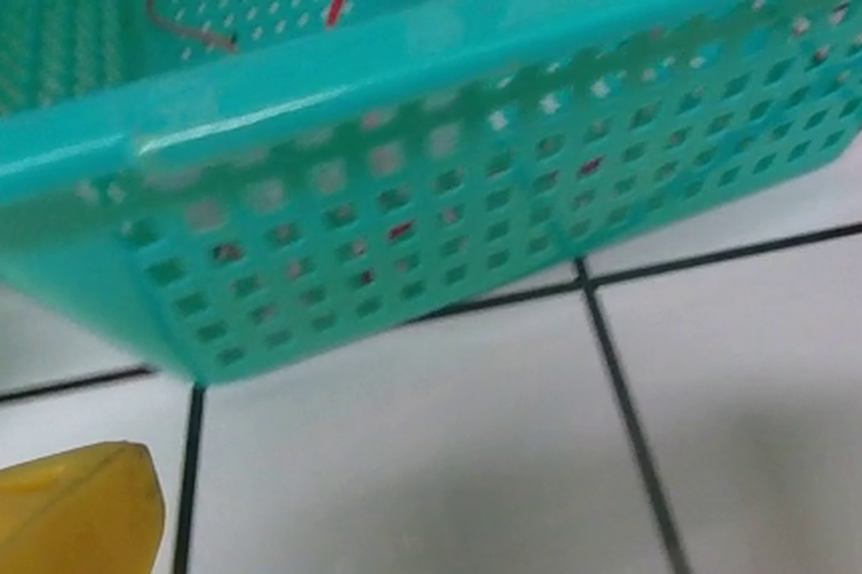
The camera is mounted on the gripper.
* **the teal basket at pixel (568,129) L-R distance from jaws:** right: 1 cm
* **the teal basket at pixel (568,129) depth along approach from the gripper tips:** 7 cm
